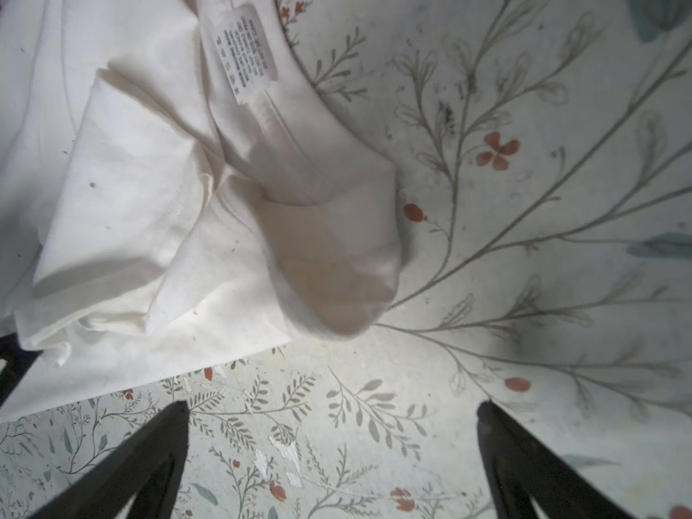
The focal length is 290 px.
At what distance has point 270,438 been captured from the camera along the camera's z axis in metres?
0.17

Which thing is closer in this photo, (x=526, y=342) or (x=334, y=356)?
(x=526, y=342)

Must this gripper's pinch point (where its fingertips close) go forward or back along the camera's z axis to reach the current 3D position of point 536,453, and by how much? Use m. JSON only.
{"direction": "back", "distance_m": 0.021}

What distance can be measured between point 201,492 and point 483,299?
23.8cm

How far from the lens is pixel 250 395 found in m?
0.17

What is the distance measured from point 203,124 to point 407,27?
97mm

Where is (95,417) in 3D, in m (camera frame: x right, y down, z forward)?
(-0.227, 0.134, 0.257)

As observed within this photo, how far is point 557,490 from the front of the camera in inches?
2.61

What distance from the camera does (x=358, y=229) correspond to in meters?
0.12

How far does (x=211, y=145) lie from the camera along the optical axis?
0.14 meters

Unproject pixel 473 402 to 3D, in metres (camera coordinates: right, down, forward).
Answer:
(0.051, 0.054, 0.121)

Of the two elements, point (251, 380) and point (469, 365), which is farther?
point (251, 380)

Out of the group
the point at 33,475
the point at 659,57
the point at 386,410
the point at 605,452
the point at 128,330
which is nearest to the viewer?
the point at 659,57

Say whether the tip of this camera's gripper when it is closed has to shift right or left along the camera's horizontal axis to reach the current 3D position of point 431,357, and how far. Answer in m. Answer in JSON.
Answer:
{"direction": "right", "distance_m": 0.041}

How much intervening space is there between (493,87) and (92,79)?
0.599ft

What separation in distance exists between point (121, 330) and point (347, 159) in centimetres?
15.9

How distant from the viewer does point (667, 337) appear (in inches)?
3.67

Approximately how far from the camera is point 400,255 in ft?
0.39

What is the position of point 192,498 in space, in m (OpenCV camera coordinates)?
(-0.117, 0.170, 0.220)

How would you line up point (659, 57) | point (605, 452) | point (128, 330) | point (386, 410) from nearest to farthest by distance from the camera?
point (659, 57), point (605, 452), point (386, 410), point (128, 330)

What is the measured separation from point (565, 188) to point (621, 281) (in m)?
0.03

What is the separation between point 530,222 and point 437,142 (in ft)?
0.13

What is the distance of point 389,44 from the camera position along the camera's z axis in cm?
10.5

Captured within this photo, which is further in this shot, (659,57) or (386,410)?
(386,410)

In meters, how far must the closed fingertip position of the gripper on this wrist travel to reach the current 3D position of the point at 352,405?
0.05

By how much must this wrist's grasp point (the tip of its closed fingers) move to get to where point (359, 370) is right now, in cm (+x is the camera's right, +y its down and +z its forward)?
(1.1, 0.1, 4.3)

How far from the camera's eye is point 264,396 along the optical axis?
167 millimetres
